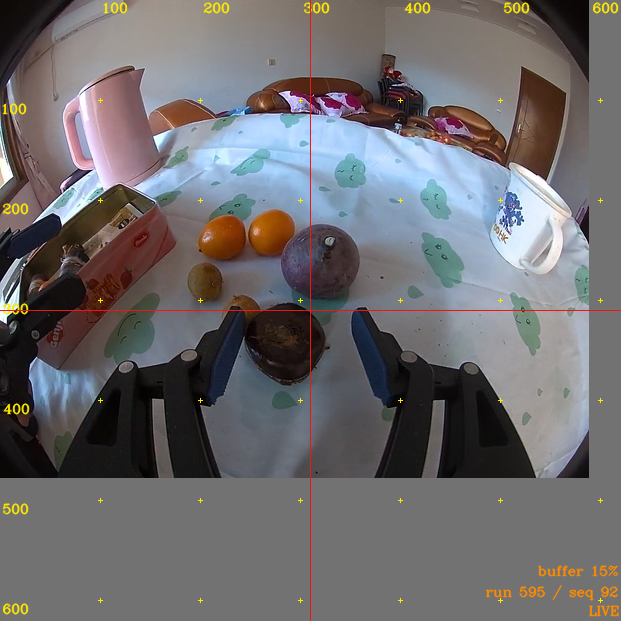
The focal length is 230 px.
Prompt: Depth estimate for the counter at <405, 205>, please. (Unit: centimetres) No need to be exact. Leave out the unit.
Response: 24

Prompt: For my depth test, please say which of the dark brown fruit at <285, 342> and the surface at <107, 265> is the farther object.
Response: surface at <107, 265>

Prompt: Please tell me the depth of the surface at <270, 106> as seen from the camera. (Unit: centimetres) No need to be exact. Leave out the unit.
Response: 204

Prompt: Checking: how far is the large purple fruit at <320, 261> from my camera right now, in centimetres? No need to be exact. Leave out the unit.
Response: 13

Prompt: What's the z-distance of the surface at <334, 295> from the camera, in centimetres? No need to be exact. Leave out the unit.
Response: 14

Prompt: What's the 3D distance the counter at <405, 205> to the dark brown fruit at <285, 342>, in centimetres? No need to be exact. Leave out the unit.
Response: 21

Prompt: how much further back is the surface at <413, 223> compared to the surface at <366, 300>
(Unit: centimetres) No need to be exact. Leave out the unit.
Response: 6

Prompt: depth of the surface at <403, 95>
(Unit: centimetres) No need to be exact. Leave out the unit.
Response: 268

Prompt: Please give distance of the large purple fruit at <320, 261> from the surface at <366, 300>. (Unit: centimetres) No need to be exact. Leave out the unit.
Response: 5

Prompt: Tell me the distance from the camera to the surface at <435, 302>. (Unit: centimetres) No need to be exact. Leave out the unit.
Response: 15

